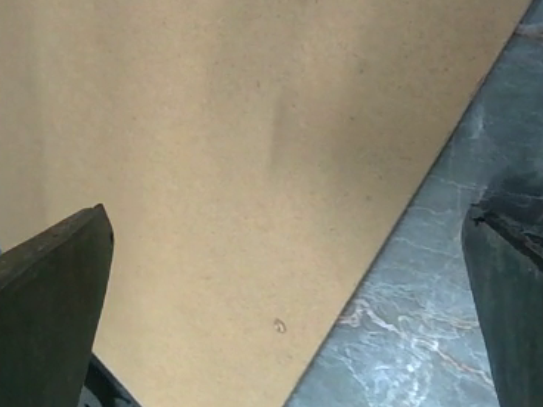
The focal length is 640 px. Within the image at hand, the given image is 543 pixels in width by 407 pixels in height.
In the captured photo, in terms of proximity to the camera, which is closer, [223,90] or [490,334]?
[490,334]

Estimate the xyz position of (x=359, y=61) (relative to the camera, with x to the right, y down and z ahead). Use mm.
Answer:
(22, -35, 154)

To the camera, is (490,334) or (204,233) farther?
(204,233)

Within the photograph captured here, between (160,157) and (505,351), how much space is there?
0.445 feet

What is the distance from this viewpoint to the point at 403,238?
0.551 ft

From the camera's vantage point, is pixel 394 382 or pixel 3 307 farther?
pixel 394 382

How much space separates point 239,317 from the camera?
8.94 inches

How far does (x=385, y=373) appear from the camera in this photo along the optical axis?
0.192 m

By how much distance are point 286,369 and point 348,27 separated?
4.76 inches

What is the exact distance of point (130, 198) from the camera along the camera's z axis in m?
0.243

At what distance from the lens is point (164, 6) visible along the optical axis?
0.627 feet

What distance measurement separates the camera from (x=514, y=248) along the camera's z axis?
11.7cm

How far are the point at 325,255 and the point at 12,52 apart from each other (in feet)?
0.519

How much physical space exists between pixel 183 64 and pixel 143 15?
21mm

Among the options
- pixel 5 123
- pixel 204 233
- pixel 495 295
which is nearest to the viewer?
pixel 495 295

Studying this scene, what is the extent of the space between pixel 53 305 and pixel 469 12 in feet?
0.332

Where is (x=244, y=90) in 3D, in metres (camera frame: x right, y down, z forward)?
(-0.008, -0.033, 0.183)

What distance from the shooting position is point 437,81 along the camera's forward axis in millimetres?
144

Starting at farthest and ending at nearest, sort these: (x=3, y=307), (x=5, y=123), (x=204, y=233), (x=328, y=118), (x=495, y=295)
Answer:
(x=5, y=123)
(x=204, y=233)
(x=328, y=118)
(x=495, y=295)
(x=3, y=307)

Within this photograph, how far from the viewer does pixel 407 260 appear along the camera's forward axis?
0.557 ft

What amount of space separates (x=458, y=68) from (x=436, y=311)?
0.218 ft

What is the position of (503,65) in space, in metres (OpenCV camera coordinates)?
(0.050, -0.029, 0.132)

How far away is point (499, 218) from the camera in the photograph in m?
0.135
